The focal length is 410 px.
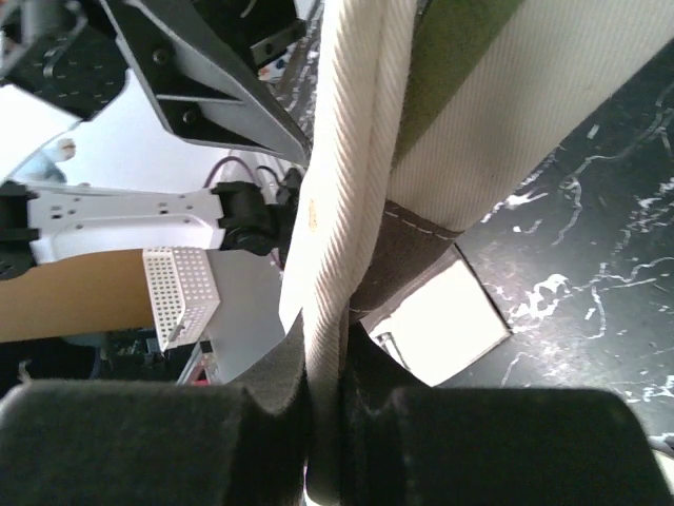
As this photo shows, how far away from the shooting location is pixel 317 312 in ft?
0.278

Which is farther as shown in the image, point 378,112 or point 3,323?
point 3,323

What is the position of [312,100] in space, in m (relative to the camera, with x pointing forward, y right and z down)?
(0.617, -0.038, -0.235)

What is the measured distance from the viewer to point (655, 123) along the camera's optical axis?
0.286 meters

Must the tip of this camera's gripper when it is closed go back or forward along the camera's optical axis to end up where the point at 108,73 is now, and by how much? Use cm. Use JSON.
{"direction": "forward", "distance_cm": 12.0}

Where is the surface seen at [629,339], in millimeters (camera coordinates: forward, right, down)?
(299, 213, 60)

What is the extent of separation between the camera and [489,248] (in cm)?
38.8

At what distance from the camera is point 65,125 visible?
29.8cm

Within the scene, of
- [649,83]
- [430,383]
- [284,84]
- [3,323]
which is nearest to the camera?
[649,83]

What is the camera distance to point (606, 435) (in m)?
0.031

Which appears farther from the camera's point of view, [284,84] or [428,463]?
[284,84]

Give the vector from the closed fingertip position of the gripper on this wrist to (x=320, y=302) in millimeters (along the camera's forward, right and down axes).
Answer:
(-65, -1, -11)

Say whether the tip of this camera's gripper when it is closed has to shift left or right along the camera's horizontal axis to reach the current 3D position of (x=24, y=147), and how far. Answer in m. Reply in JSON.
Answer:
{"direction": "left", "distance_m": 0.233}

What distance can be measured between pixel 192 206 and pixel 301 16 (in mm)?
377

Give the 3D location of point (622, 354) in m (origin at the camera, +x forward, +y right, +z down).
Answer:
(0.302, 0.211, 0.072)

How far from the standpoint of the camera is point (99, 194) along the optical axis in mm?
455

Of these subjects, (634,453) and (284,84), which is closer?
(634,453)

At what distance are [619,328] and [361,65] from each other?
32.3 centimetres

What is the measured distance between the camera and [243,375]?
79 millimetres

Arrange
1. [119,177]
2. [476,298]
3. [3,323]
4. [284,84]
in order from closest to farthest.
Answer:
[476,298], [284,84], [119,177], [3,323]

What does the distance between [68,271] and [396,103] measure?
1.321m

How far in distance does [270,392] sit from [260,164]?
0.699 m

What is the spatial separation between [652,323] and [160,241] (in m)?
0.485

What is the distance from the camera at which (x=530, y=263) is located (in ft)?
1.173

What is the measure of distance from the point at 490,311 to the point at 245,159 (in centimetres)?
55.8

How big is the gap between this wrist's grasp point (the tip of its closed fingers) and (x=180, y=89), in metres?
0.124

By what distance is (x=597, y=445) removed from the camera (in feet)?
0.099
